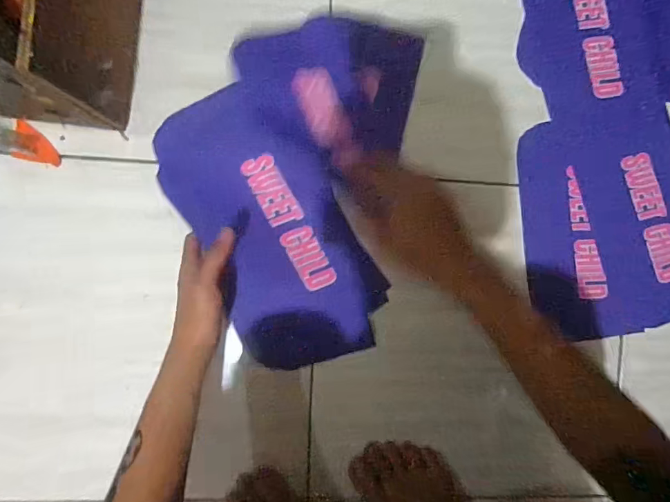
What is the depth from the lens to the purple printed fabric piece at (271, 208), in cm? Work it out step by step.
Edge pixels: (197, 101), (340, 356)
Real size across the line of sight ~ 34.2 cm
Size in pixels = sqrt((340 - 197)**2 + (356 - 101)**2) = 292 px
Focal length ~ 430 px
Distance from the camera = focal length * real size / size in pixels = 430 * 34.2 / 292 = 50.4 cm
